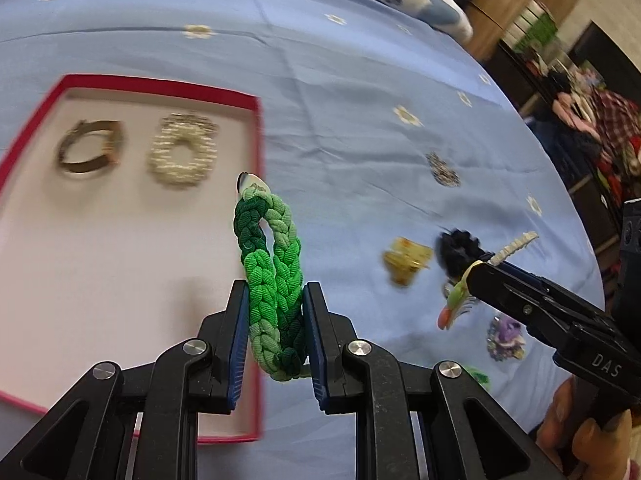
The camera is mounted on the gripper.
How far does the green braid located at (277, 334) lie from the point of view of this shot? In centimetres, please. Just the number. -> 11.2
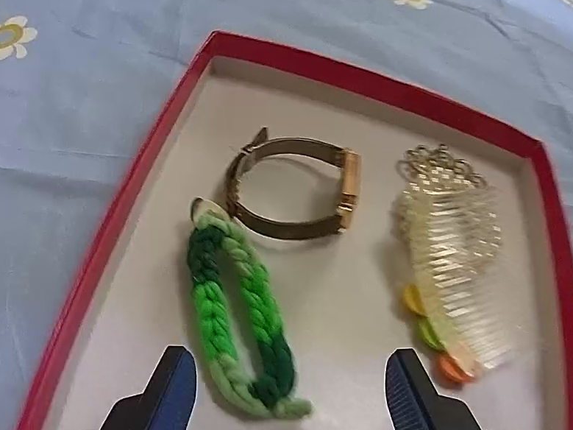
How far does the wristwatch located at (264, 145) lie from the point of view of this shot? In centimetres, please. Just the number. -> 21.6
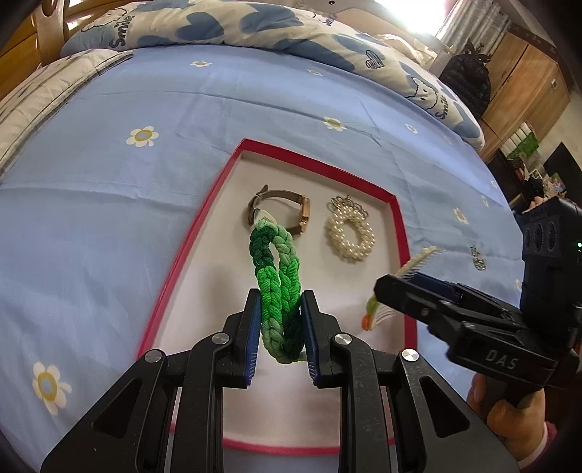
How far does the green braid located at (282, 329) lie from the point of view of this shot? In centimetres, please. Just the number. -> 11.1
